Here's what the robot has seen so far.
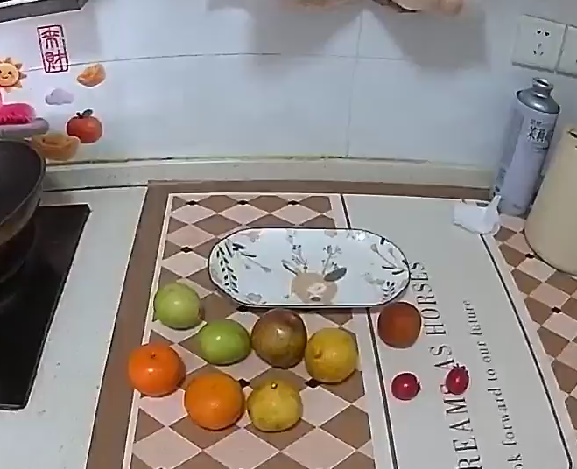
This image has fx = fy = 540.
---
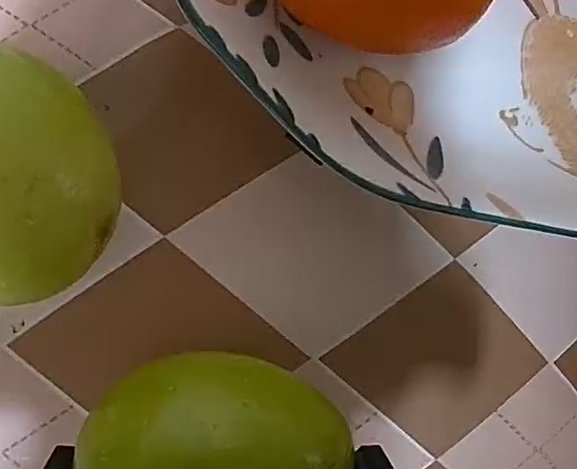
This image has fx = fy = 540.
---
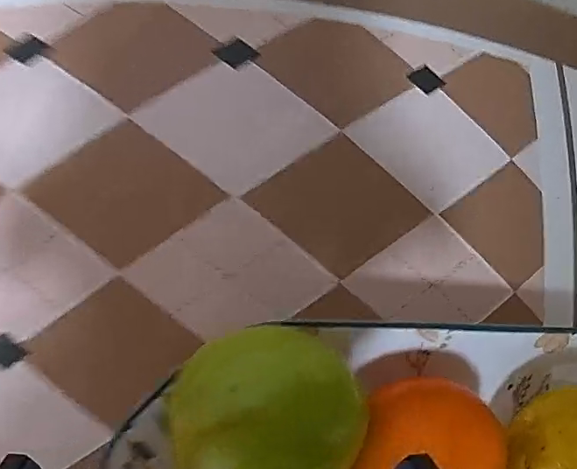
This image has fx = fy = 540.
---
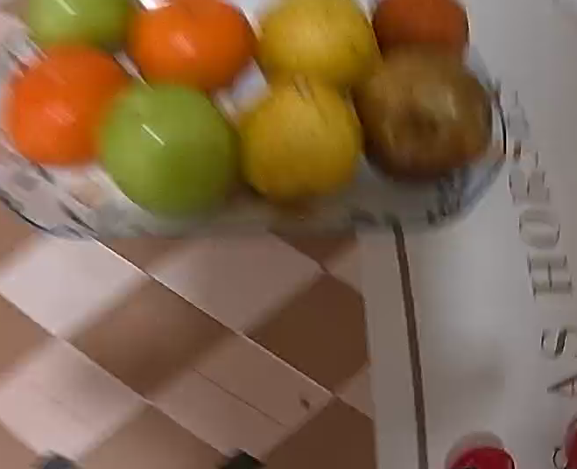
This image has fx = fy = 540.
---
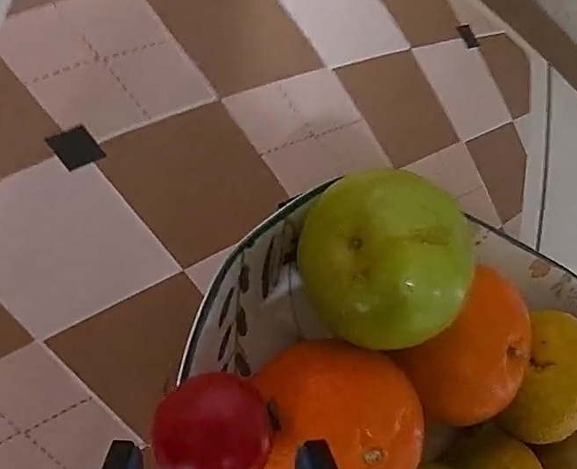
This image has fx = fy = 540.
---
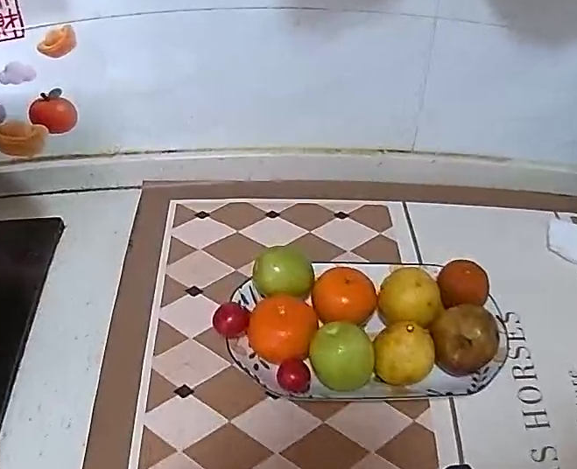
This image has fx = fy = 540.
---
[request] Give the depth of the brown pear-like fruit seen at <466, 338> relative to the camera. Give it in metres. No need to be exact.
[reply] That's 0.44 metres.
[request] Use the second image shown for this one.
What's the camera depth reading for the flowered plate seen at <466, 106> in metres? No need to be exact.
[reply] About 0.15 metres.
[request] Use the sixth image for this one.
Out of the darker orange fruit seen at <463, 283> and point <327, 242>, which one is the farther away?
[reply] Farther: point <327, 242>
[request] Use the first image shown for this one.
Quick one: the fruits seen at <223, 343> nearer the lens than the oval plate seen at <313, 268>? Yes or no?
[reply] yes
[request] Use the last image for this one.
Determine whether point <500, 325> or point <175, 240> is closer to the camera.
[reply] That would be point <500, 325>.
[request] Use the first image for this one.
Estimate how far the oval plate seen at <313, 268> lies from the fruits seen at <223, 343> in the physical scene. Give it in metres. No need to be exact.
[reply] The distance is about 0.20 metres.
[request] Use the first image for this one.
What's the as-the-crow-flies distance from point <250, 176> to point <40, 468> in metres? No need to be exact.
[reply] Roughly 0.59 metres in a straight line.
